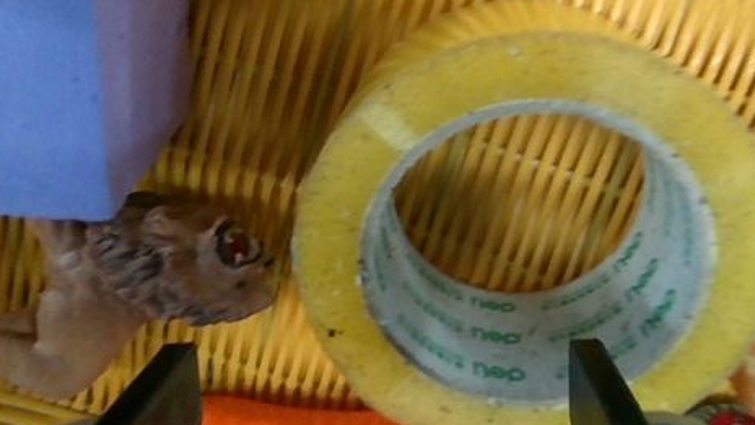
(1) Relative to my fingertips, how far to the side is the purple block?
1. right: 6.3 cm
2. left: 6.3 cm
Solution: 2.
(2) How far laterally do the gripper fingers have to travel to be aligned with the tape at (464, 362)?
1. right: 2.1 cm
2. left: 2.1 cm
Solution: 1.
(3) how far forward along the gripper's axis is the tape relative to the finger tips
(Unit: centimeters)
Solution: 0.6 cm
